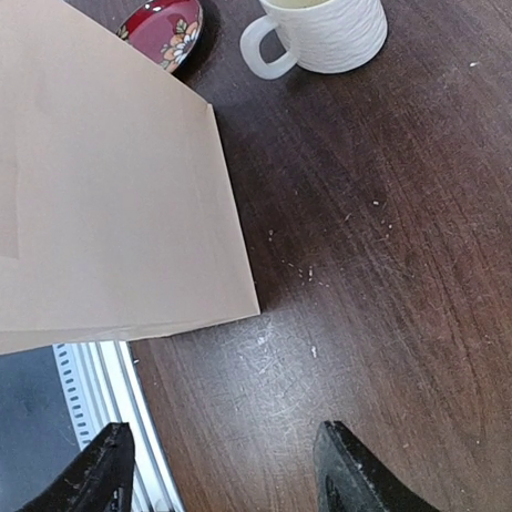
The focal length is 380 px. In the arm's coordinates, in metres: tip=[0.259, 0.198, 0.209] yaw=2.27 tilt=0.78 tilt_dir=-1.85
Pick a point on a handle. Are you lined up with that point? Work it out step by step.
Handle: at (262, 27)
Where the gripper would land if lowered straight down: (349, 361)
Gap right in the image: about -0.026 m
Gap up in the image: about 0.255 m
Image right, in the arm's axes = (cos(yaw), sin(yaw)) = (cos(2.27), sin(2.27)) = (-0.644, 0.765)
Image up, in the arm's axes = (-sin(yaw), cos(yaw)) = (-0.765, -0.644)
Move = gap right * image right + gap up * image up = -0.026 * (-0.644, 0.765) + 0.255 * (-0.765, -0.644) = (-0.178, -0.184) m
New position = tip + move = (0.259, 0.198) + (-0.178, -0.184) = (0.081, 0.014) m
Distance to move = sqrt((-0.178)^2 + (-0.184)^2) = 0.256 m
Lined up (within 0.02 m)? 0.256 >= 0.02, so no
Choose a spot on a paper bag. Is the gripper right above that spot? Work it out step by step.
Paper bag: at (62, 212)
Where the gripper would land if lowered straight down: (349, 361)
Gap right in the image: about -0.082 m
Gap up in the image: about 0.081 m
Image right, in the arm's axes = (cos(yaw), sin(yaw)) = (cos(2.27), sin(2.27)) = (-0.644, 0.765)
Image up, in the arm's axes = (-sin(yaw), cos(yaw)) = (-0.765, -0.644)
Move = gap right * image right + gap up * image up = -0.082 * (-0.644, 0.765) + 0.081 * (-0.765, -0.644) = (-0.009, -0.115) m
New position = tip + move = (0.259, 0.198) + (-0.009, -0.115) = (0.250, 0.083) m
Distance to move = sqrt((-0.009)^2 + (-0.115)^2) = 0.115 m
Lined up (within 0.02 m)? 0.115 >= 0.02, so no
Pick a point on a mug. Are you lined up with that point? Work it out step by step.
Mug: at (328, 23)
Where the gripper would land if lowered straight down: (349, 361)
Gap right in the image: about 0.025 m, after correcting for the viewing angle (in raw pixels, the point is left of the landing spot)
Gap up in the image: about 0.243 m
Image right, in the arm's axes = (cos(yaw), sin(yaw)) = (cos(2.27), sin(2.27)) = (-0.644, 0.765)
Image up, in the arm's axes = (-sin(yaw), cos(yaw)) = (-0.765, -0.644)
Move = gap right * image right + gap up * image up = 0.025 * (-0.644, 0.765) + 0.243 * (-0.765, -0.644) = (-0.202, -0.137) m
New position = tip + move = (0.259, 0.198) + (-0.202, -0.137) = (0.057, 0.061) m
Distance to move = sqrt((-0.202)^2 + (-0.137)^2) = 0.244 m
Lined up (within 0.02 m)? 0.244 >= 0.02, so no
